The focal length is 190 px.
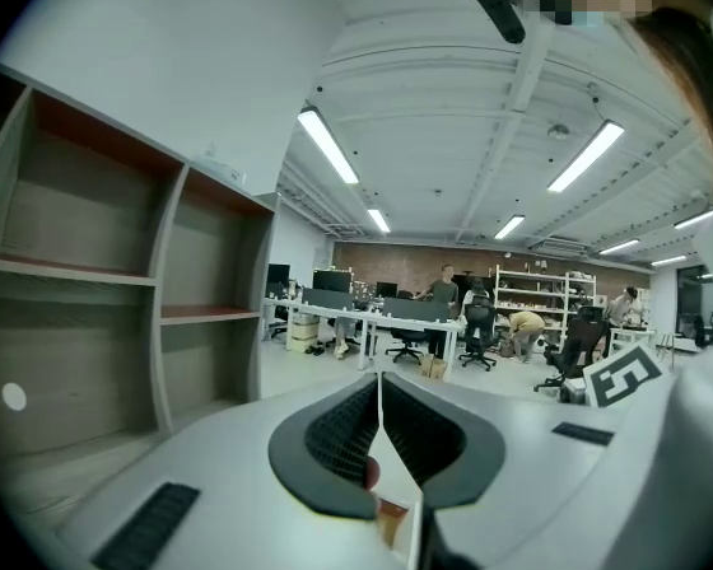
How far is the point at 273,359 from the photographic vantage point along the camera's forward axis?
96.05 inches

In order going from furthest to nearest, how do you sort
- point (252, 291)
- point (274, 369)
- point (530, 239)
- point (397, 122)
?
point (530, 239), point (274, 369), point (397, 122), point (252, 291)

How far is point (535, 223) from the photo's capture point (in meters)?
3.002

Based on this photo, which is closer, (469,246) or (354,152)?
(354,152)

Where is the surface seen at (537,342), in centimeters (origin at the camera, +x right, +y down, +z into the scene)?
(407.4, 136.7, 318.2)

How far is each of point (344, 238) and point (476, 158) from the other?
3.647 meters

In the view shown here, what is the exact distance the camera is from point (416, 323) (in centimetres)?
218.4

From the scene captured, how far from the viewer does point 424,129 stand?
5.433 feet

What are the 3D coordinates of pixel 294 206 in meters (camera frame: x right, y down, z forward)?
(-1.307, -1.625, 3.768)

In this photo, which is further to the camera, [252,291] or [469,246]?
[469,246]

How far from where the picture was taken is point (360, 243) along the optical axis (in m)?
4.904

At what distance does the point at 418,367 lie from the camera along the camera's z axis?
104.27 inches

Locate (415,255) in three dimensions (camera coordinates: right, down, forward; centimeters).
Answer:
(145.2, -73.9, 452.5)

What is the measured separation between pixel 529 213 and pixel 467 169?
1884 mm

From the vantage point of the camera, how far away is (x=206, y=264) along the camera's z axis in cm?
43.4

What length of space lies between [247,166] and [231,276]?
337 millimetres

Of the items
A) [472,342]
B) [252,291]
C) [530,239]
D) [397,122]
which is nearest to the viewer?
[252,291]

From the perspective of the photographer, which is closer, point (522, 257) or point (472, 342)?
point (472, 342)

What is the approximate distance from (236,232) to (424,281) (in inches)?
174.31

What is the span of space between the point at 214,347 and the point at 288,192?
3.815 meters

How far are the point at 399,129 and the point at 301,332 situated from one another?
300.7cm

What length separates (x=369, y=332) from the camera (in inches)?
126.80

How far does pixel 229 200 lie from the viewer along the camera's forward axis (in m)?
0.405
